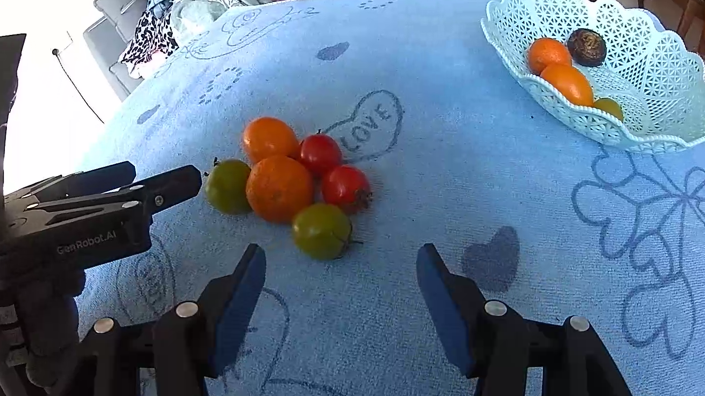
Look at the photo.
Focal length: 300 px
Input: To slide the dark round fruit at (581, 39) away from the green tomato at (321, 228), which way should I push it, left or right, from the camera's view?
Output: Right.
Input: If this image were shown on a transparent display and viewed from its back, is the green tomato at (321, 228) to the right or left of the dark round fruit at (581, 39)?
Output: Right.
